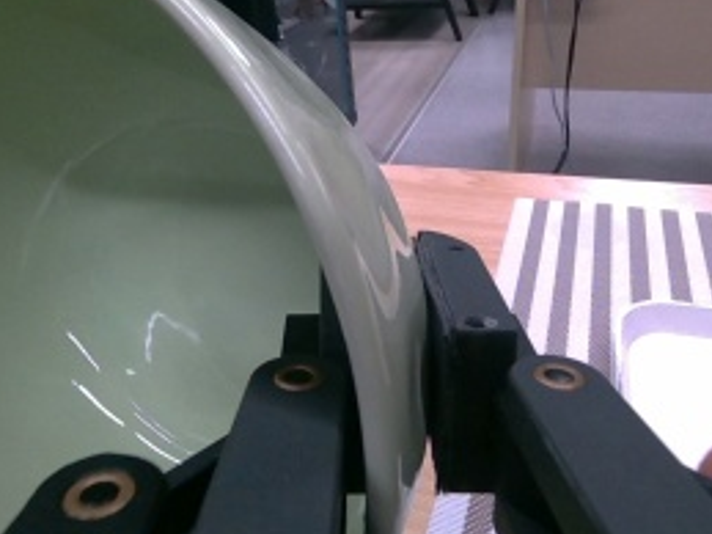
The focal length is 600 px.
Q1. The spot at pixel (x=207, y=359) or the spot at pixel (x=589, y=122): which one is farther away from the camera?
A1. The spot at pixel (x=589, y=122)

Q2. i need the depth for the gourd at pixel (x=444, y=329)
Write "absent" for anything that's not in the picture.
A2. absent

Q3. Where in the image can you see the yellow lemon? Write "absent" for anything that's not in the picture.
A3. absent

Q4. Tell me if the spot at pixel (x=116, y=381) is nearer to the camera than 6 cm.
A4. Nope

